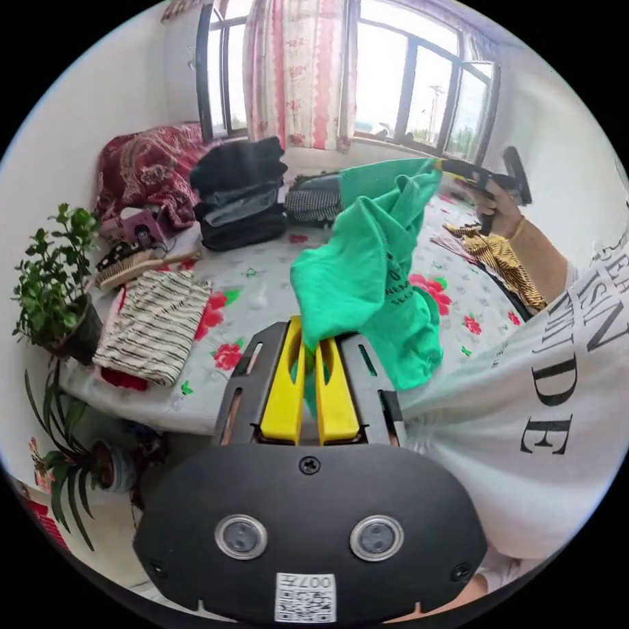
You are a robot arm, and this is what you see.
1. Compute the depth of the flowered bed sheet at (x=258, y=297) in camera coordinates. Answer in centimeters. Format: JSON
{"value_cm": 57.9}
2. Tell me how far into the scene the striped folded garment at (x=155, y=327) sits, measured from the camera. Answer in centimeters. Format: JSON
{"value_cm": 41.0}
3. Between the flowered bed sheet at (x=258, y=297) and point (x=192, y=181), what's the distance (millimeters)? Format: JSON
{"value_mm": 505}
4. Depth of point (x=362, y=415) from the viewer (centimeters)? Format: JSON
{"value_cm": 6.6}
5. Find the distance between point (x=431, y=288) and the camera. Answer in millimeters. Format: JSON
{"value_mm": 628}
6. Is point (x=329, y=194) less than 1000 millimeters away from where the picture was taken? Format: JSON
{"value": true}
